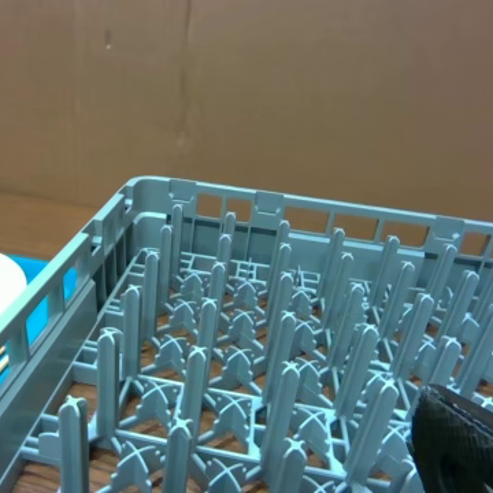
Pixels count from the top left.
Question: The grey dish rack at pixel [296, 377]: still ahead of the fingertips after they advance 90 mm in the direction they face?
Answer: yep

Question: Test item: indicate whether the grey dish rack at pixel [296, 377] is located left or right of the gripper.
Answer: right

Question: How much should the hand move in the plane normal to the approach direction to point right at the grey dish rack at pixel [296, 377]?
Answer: 51 mm to the right; 92 mm down

